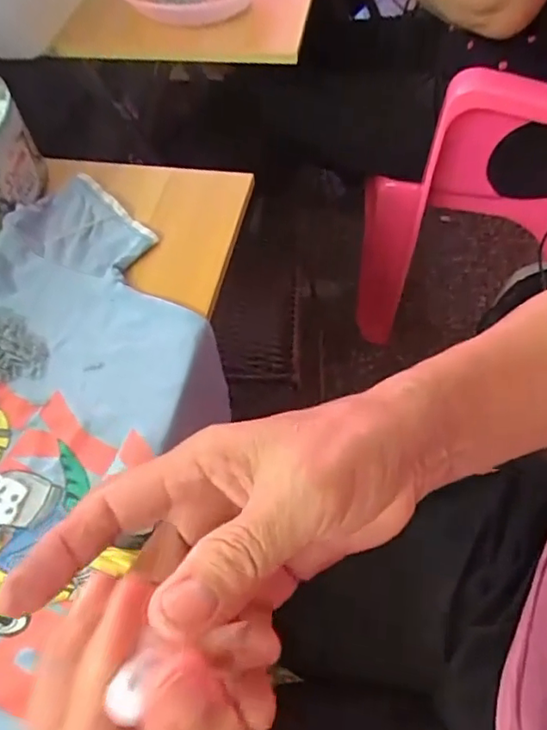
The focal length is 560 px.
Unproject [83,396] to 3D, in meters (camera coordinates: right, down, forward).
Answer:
(-0.122, 0.020, 0.361)

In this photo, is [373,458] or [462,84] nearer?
[373,458]

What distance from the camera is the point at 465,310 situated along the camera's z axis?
1.047m

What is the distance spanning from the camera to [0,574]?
302 millimetres

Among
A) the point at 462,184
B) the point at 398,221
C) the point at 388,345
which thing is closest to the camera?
the point at 462,184

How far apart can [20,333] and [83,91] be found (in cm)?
67.4

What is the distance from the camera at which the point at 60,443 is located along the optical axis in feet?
1.128

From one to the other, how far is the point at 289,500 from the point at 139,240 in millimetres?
313

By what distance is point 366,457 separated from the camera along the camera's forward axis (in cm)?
20.7

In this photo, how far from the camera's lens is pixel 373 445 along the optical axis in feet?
0.691

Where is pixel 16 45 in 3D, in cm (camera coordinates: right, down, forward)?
(-41.0, -51.0, 87.0)

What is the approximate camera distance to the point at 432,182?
772 millimetres

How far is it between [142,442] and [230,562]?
17.6 cm

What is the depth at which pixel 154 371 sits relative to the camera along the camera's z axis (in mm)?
373

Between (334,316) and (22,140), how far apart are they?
2.121 ft

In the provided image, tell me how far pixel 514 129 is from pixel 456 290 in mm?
438

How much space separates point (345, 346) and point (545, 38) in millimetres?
557

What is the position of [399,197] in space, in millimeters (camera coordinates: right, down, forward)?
(191, -254, 848)

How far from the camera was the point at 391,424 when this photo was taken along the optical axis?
0.220 m

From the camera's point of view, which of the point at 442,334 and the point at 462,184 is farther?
the point at 442,334

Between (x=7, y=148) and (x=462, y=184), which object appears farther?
(x=462, y=184)

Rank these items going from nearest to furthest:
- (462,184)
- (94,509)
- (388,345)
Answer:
1. (94,509)
2. (462,184)
3. (388,345)

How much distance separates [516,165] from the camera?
2.400ft
